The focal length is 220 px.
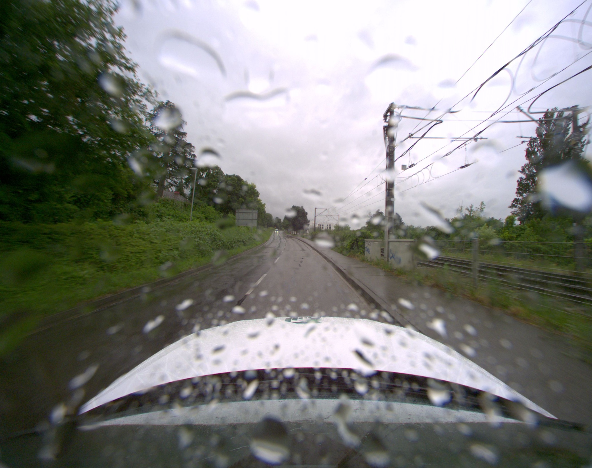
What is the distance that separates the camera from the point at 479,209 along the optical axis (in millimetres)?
32980

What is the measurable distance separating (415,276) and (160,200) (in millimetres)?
27408

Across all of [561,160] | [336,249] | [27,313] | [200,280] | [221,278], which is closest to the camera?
[27,313]

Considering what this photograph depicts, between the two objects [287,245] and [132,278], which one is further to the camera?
[287,245]

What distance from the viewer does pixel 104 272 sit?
20.7ft

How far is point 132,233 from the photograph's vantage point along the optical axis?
379 inches

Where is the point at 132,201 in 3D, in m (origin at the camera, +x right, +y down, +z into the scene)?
(-12.30, -2.25, 16.24)

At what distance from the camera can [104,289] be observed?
17.5ft

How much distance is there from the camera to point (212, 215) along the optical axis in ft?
113

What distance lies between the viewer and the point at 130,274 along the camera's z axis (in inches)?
269

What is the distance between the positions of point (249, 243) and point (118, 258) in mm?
17138

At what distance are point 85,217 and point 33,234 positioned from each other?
730 centimetres

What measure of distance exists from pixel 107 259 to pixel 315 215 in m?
43.0

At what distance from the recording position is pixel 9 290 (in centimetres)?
427

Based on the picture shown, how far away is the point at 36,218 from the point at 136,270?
709 centimetres

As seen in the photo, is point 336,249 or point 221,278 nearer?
point 221,278

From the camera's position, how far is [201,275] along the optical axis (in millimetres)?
9890

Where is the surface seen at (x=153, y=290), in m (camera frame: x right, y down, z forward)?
(-4.46, 1.73, 6.73)

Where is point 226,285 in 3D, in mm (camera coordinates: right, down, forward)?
(-2258, 1608, 6787)

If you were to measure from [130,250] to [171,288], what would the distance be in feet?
9.73

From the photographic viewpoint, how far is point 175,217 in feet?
80.4

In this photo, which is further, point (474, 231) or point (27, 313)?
point (474, 231)

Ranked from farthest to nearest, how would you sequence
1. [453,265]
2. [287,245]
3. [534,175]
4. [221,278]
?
[534,175]
[287,245]
[221,278]
[453,265]
